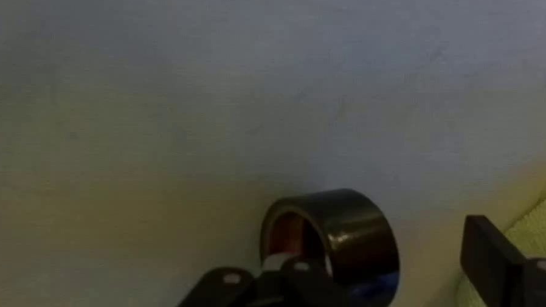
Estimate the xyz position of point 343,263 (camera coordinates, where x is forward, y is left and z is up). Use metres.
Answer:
(0.135, -0.022, -0.034)

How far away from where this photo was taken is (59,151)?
148 millimetres

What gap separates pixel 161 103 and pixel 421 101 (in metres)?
0.099

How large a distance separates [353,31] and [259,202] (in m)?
0.072

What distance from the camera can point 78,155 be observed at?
5.89 inches

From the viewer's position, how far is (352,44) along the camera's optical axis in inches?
6.32

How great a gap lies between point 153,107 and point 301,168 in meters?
0.058

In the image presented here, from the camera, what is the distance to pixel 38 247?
156 mm

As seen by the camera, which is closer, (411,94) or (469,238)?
(469,238)

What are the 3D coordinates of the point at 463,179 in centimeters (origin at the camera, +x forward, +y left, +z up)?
(19.5, -8.7, -1.1)

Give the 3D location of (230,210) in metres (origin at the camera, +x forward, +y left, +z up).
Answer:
(0.170, 0.016, -0.022)

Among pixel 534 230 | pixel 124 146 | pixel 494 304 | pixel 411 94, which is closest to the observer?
pixel 494 304

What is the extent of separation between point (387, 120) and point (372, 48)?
29 millimetres

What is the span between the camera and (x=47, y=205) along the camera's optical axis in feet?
0.500

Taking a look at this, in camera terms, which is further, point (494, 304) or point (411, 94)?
point (411, 94)

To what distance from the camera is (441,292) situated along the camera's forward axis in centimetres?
21.6

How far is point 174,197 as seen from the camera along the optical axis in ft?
0.534

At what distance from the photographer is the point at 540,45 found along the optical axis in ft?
0.600

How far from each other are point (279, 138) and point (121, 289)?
8.1 centimetres

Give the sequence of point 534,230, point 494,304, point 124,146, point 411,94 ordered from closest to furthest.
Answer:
point 494,304 < point 124,146 < point 411,94 < point 534,230

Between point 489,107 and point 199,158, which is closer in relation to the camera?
point 199,158

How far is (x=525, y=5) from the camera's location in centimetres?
17.4
